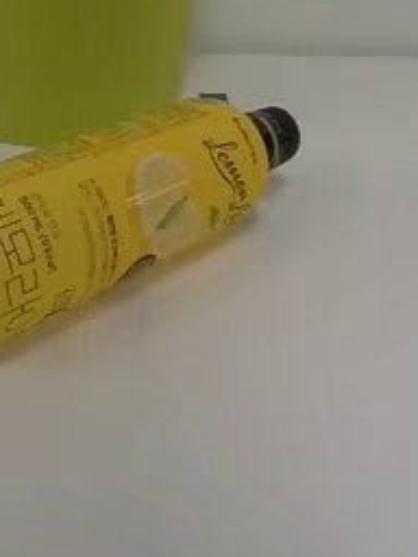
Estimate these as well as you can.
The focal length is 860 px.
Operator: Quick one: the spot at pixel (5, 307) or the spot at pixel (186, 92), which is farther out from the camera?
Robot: The spot at pixel (186, 92)
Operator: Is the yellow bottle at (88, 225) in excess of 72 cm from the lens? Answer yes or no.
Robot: No
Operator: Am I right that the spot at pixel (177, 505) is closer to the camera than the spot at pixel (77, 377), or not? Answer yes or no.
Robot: Yes
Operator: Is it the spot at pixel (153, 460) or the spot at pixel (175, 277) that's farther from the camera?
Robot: The spot at pixel (175, 277)
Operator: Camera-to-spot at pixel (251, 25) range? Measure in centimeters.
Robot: ~63.2 cm
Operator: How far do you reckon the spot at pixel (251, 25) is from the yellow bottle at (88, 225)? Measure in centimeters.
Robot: ~36.7 cm
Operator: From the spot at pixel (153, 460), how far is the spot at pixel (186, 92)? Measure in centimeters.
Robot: ~33.3 cm
